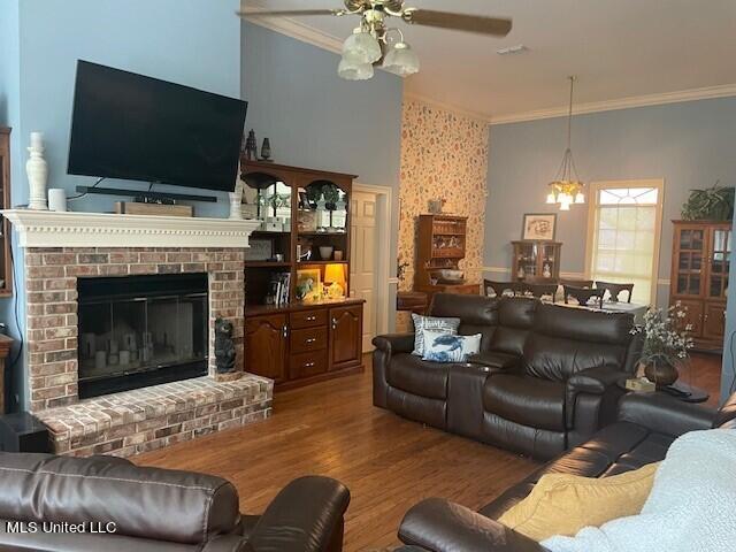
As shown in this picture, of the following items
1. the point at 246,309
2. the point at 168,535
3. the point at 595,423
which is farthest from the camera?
the point at 246,309

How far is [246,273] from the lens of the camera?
5328 mm

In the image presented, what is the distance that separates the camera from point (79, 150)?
356 centimetres

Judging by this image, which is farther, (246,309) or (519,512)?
(246,309)

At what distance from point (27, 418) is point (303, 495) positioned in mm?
2440

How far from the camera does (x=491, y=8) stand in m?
4.86

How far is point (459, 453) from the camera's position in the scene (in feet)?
12.5

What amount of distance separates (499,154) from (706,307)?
391 centimetres

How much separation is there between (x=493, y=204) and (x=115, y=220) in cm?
679

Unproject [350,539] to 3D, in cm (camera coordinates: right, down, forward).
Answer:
(-9, 130, 270)

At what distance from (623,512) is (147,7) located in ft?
14.0

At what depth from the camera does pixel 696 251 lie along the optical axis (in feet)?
23.2

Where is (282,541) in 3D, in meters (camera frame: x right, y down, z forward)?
(-0.24, 0.75, 1.54)

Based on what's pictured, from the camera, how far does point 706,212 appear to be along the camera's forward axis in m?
6.97

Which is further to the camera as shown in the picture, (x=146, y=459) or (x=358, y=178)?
(x=358, y=178)

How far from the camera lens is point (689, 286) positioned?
23.6 ft

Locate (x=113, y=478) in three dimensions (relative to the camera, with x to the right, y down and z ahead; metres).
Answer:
(-0.53, 0.42, 1.14)

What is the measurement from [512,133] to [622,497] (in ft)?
27.1

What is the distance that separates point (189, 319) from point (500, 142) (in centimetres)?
651

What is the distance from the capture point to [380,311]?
6.85m

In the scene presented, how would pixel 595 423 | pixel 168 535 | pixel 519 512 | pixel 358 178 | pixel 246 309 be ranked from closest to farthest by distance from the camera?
pixel 168 535
pixel 519 512
pixel 595 423
pixel 246 309
pixel 358 178

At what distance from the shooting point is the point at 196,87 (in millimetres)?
4309

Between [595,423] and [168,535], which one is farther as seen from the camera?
[595,423]
